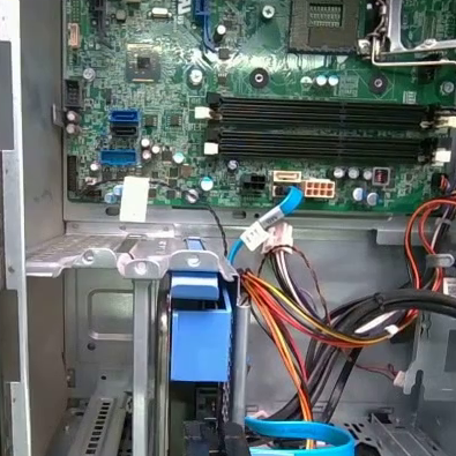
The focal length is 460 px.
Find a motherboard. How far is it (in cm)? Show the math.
Position in the image: (233, 92)
Endpoints: (64, 98), (453, 98)
Apparent size = 453 - 64 = 389 px
Physical size ~ 24.2 cm
Distance from the camera = focal length * physical size / apparent size = 460 * 24.2 / 389 = 28.6 cm
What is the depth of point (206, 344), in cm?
16.3
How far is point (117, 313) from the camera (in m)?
0.319
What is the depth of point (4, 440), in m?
0.153
